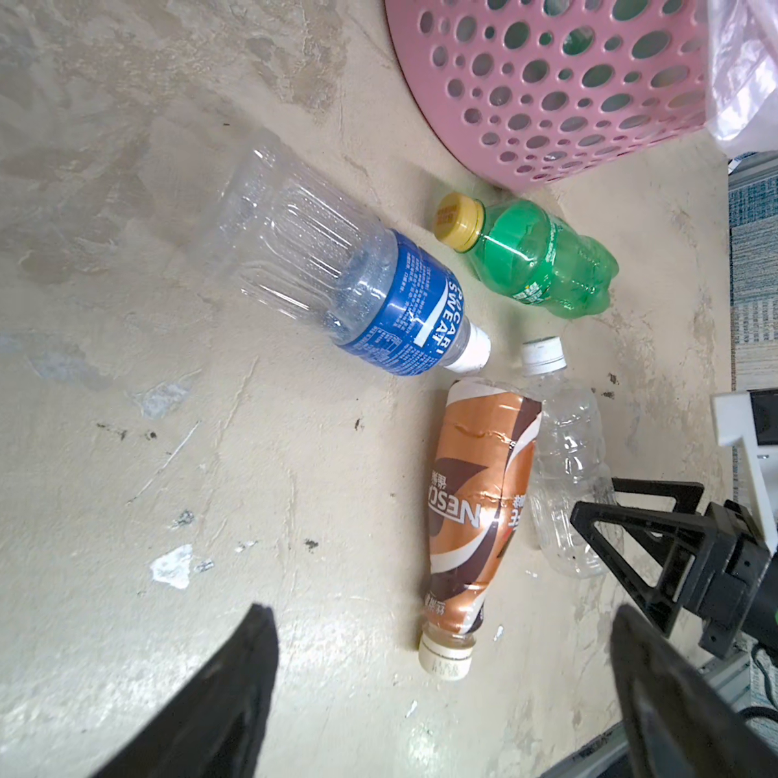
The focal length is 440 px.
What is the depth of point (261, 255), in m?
0.171
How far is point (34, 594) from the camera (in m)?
0.163
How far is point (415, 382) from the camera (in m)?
0.282
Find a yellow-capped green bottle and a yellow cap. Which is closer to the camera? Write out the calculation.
Yellow-capped green bottle: at (552, 268), depth ≈ 29.0 cm
Yellow cap: at (461, 212), depth ≈ 25.9 cm
Compare the depths: 25.9 < 29.0
Closer to the camera: yellow cap
